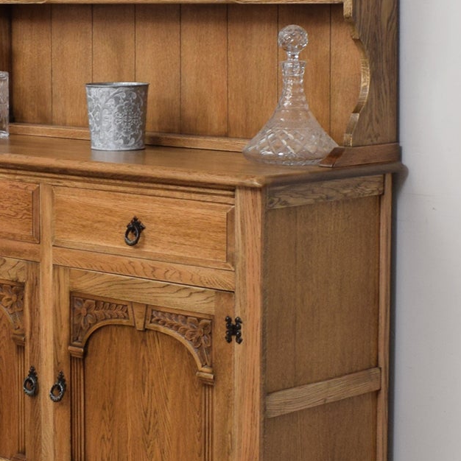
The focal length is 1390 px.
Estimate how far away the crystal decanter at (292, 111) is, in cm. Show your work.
Edges: (302, 27), (260, 161)
True span ≈ 31.0 cm
Span in the image = sqrt((302 - 260)^2 + (161 - 27)^2) = 140 px
Depth = focal length * true span / span in the image = 1390 * 31.0 / 140 = 307.8 cm
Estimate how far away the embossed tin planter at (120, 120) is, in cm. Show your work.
Edges: (116, 81), (116, 151)
True span ≈ 16.4 cm
Span in the image = 151 - 81 = 70 px
Depth = focal length * true span / span in the image = 1390 * 16.4 / 70 = 325.7 cm
